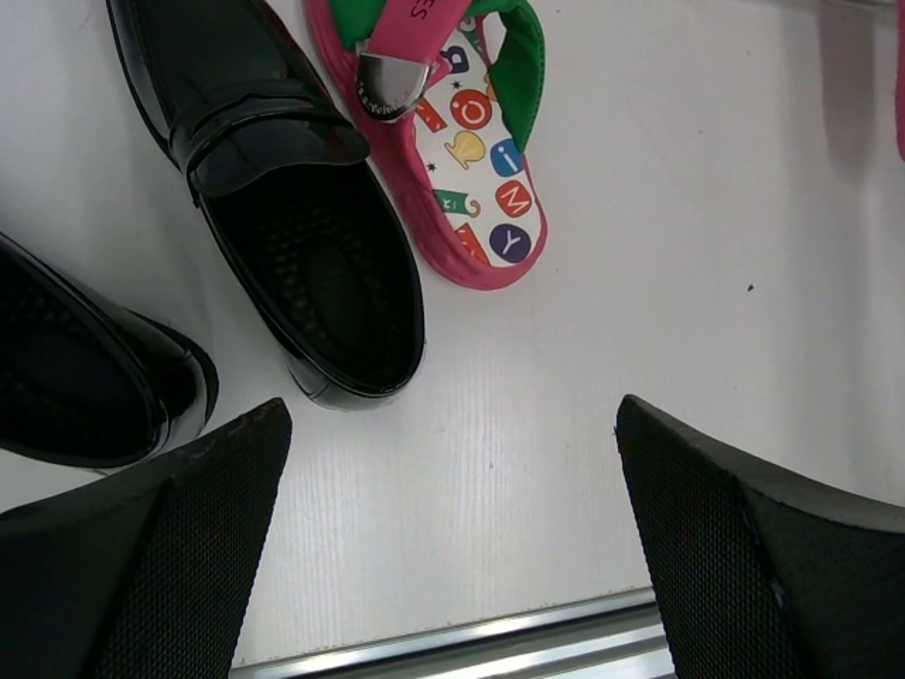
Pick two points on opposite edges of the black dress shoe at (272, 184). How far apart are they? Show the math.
Actual size ≈ 8.5 cm
Edges: (208, 222), (359, 134)
Size in pixels = √((359 − 208)² + (222 − 134)²) = 175 px
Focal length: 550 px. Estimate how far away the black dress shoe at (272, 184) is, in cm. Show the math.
Distance = focal length × actual size ÷ size in pixels = 550 × 8.5 ÷ 175 = 26.7 cm
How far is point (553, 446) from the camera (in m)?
0.386
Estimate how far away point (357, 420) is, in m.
0.342
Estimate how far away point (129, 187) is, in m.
0.305
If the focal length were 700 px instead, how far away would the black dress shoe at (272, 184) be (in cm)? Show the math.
Distance = focal length × actual size ÷ size in pixels = 700 × 8.5 ÷ 175 = 34.0 cm
